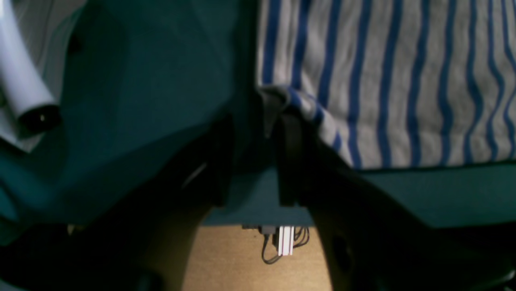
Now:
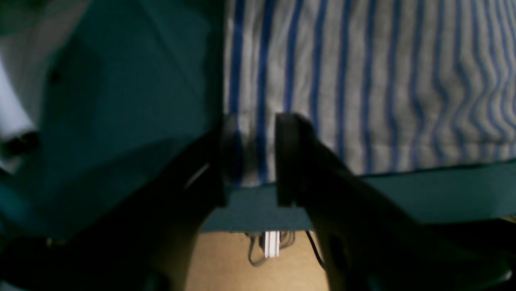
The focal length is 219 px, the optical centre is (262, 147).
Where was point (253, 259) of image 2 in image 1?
[266, 257]
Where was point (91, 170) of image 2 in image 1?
[112, 151]
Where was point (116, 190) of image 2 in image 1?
[138, 173]
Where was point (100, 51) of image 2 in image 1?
[124, 21]
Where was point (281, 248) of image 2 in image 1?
[295, 247]
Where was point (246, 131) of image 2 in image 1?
hidden
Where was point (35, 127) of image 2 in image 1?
[56, 103]
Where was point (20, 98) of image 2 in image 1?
[40, 71]
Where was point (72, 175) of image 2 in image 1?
[93, 155]
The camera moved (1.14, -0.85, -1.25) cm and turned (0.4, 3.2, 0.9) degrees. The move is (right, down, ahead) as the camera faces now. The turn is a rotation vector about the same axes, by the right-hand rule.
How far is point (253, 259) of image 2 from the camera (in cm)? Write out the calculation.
Same point in image 1: (266, 257)
Lens distortion: small
Corrected for the turn = (266, 257) rotated by (-0.4, -3.2, -0.9) degrees = (256, 259)
Parallax in x = 256 - 253 = 3 px, too small to triangulate
Estimated depth ≈ 93.8 cm
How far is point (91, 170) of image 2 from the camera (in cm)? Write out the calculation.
Same point in image 1: (112, 151)
Lens distortion: small
Corrected for the turn = (112, 151) rotated by (-0.4, -3.2, -0.9) degrees = (93, 155)
Parallax in y = 155 - 170 = -15 px
Pixels from centre = 155 - 147 = 8 px
Depth = (focal length * move down - pixels from centre * move ahead) / parallax = (219 * (-0.85) - 8 * (-1.25)) / (-15) = (-186.15 - (-10)) / (-15) = -176.15 / (-15) = 11.7 cm
